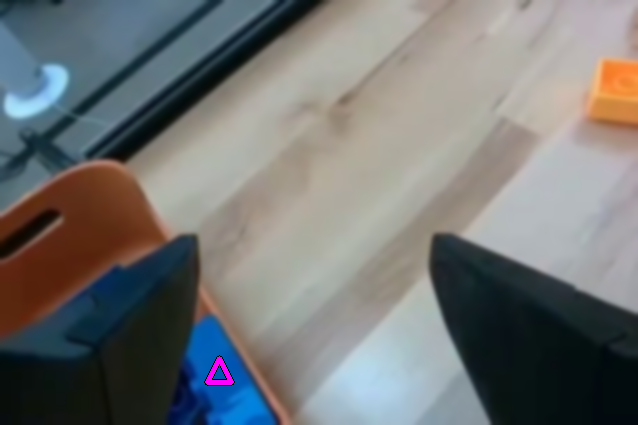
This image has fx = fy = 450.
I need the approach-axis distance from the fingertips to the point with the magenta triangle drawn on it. Estimated 64 millimetres.
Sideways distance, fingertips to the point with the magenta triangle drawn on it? That's 34 millimetres to the left.
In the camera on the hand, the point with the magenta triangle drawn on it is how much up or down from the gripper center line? Offset is 94 millimetres down.
